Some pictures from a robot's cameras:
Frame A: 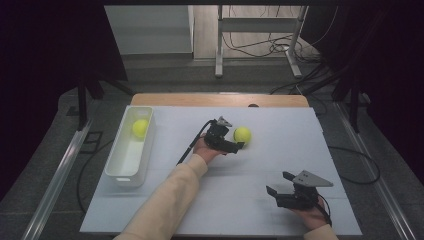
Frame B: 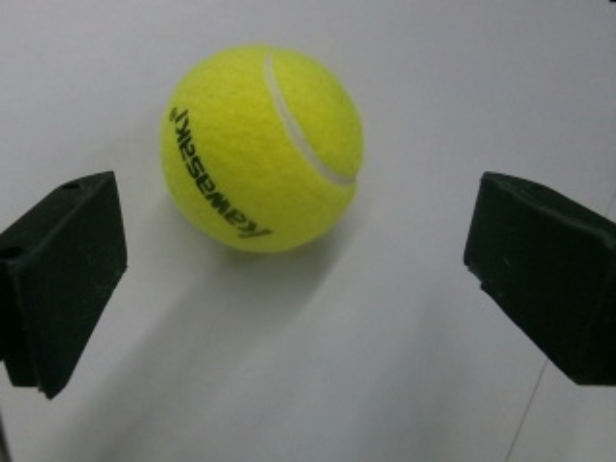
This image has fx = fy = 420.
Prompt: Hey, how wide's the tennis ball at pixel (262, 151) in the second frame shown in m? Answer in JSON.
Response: {"value_m": 0.060}

